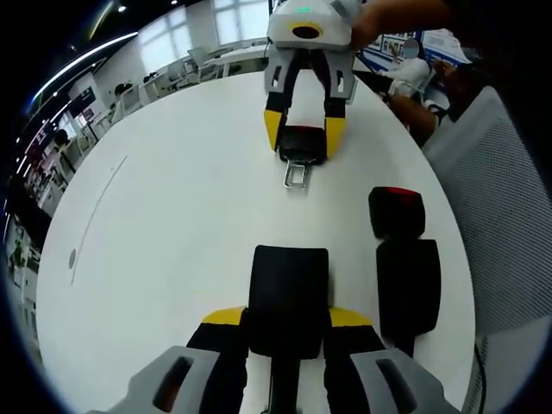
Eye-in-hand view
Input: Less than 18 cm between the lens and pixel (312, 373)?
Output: yes
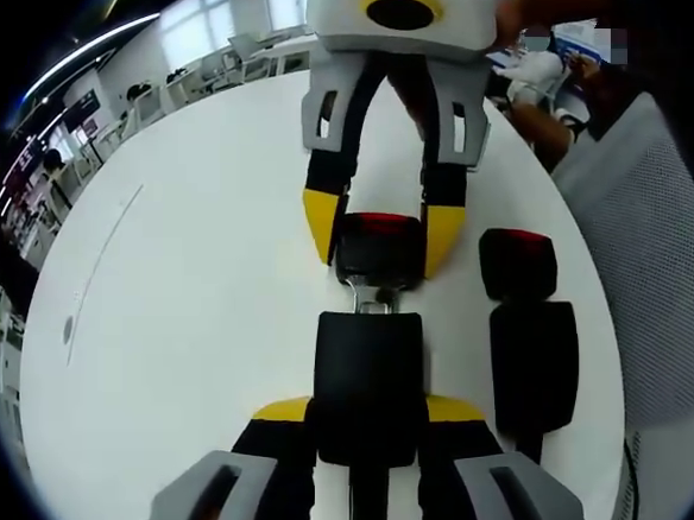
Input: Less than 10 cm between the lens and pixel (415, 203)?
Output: no
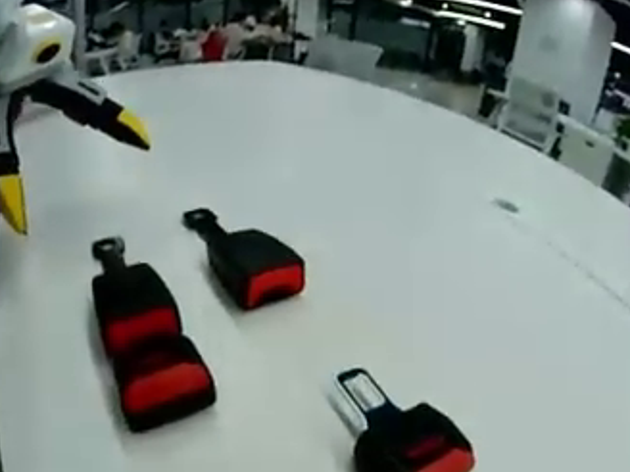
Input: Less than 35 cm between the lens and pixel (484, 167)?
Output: no
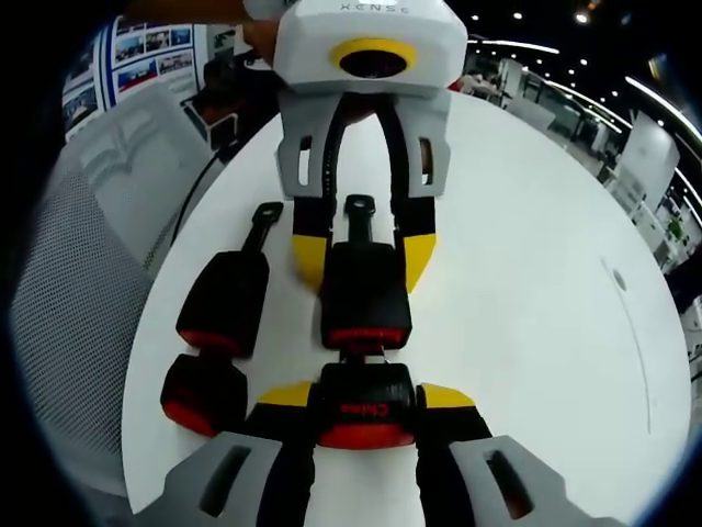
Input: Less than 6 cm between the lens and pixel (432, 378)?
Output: no
